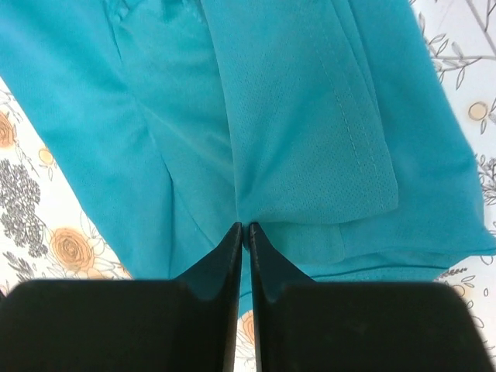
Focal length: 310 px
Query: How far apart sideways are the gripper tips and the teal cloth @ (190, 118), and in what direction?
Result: left 32 millimetres
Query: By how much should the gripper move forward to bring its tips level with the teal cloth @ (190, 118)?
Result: 63 millimetres
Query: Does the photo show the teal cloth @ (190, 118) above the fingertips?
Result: yes
